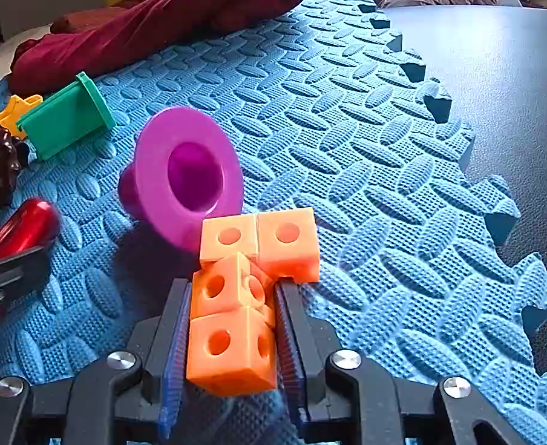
- Say the depth of the surface at (169, 257).
a. 6.0 inches
b. 4.2 inches
c. 8.7 inches
- a.
- Judging from the image, how far is the surface at (371, 300) from the surface at (369, 106)?
a. 11.4 inches
b. 7.4 inches
c. 3.1 inches
d. 4.8 inches
- d.
- Which is nearest the camera out of the surface at (369, 106) and the surface at (371, 300)?
a. the surface at (371, 300)
b. the surface at (369, 106)
- a.
